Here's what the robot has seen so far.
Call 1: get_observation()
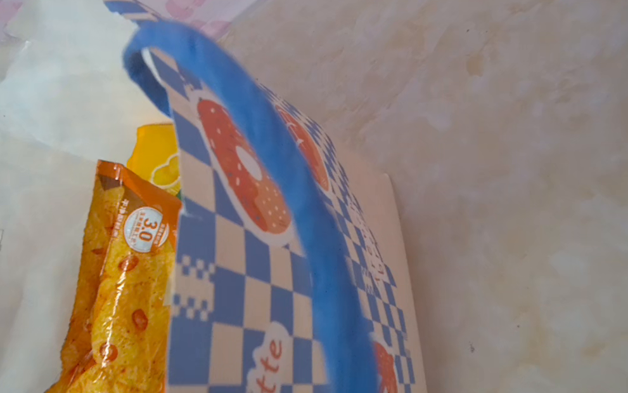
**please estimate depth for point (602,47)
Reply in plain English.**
The camera depth at point (602,47) is 12.6 inches.

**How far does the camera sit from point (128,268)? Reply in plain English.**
The range from the camera to point (128,268) is 7.6 inches.

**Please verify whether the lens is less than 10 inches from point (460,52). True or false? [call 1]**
false

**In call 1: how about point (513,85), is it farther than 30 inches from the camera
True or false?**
false

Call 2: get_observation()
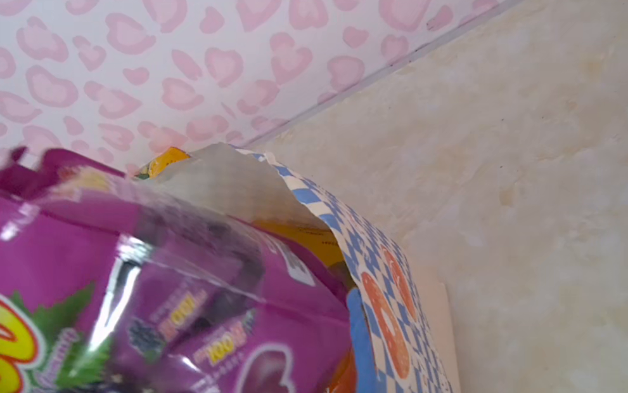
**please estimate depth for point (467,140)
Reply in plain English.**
In camera coordinates, point (467,140) has a depth of 19.7 inches.

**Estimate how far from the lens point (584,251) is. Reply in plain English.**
Along the camera's viewing axis, point (584,251) is 15.2 inches out.

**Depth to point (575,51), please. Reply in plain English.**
Along the camera's viewing axis, point (575,51) is 19.1 inches out.

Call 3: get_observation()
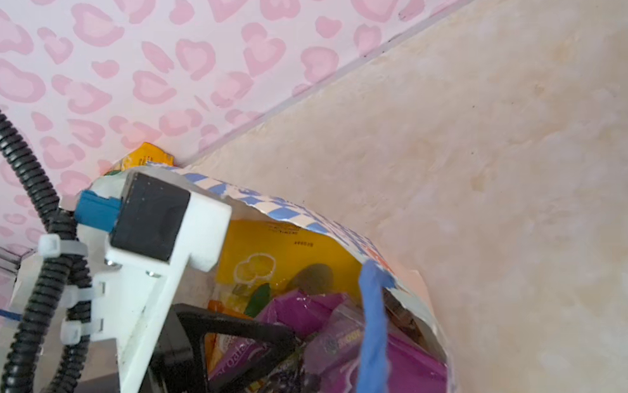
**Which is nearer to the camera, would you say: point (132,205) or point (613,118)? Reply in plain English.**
When point (132,205) and point (613,118) are compared by distance to the camera, the closer is point (132,205).

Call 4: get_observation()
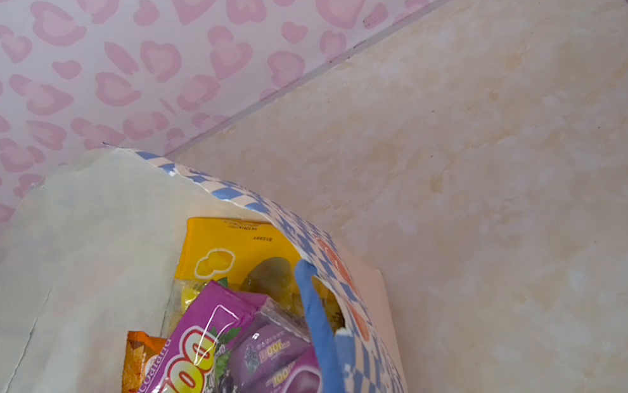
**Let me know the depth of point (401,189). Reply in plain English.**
Point (401,189) lies at roughly 18.6 inches from the camera.

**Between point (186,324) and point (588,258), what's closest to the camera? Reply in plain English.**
Of point (588,258) and point (186,324), the one nearer the lens is point (186,324).

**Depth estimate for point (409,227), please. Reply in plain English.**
The image puts point (409,227) at a depth of 17.6 inches.

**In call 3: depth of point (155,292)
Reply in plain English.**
The camera sees point (155,292) at a depth of 6.5 inches.

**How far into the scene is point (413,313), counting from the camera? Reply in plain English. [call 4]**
From the lens, point (413,313) is about 15.8 inches away.

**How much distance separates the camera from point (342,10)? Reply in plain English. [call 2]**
Point (342,10) is at a depth of 22.8 inches.

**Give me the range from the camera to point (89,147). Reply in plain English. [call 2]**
Point (89,147) sits 28.1 inches from the camera.

